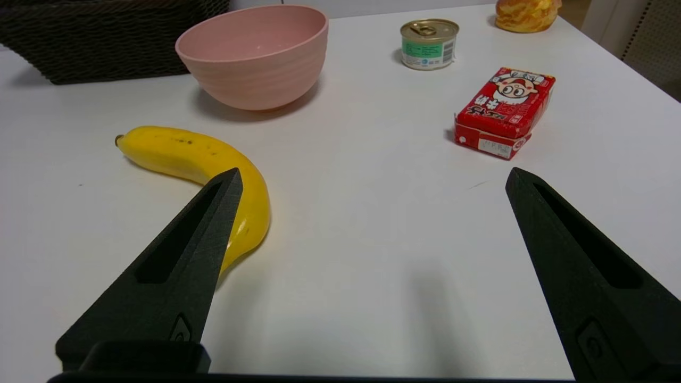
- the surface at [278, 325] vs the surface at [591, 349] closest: surface at [591, 349]
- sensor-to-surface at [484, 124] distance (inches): 10.6
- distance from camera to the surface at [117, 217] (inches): 10.8
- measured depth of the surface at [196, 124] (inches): 14.4
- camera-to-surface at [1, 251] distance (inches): 10.1
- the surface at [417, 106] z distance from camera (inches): 13.8
